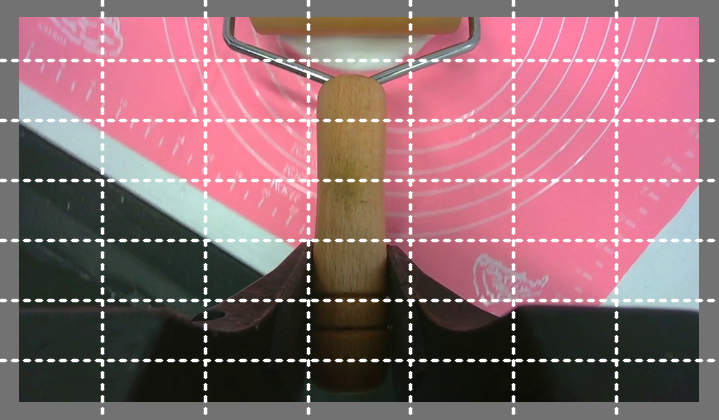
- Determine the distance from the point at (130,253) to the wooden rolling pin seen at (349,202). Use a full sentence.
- A straight line from the point at (130,253) to the wooden rolling pin seen at (349,202) would be 16.3 centimeters long.
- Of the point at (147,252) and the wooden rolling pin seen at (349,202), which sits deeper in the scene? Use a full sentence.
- Between the point at (147,252) and the wooden rolling pin seen at (349,202), the one lying at greater depth is the point at (147,252).
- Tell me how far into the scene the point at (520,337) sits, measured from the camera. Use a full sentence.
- From the lens, the point at (520,337) is about 3.7 centimeters away.
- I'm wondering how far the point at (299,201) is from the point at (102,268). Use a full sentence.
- The point at (102,268) and the point at (299,201) are 13.3 centimeters apart.
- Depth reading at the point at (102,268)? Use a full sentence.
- Looking through the camera, the point at (102,268) is about 21.6 centimeters away.
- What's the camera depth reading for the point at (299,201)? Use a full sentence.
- Seen from the camera, the point at (299,201) lies at a depth of 20.4 centimeters.
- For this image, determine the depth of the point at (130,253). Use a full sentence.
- In this image, the depth of the point at (130,253) is roughly 21.4 centimeters.
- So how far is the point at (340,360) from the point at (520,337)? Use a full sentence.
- The distance from the point at (340,360) to the point at (520,337) is 9.4 centimeters.
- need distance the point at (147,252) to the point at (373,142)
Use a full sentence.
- From the point at (147,252) to the point at (373,142) it is 16.4 centimeters.
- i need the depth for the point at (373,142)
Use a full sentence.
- Relative to the camera, the point at (373,142) sits at a depth of 13.8 centimeters.
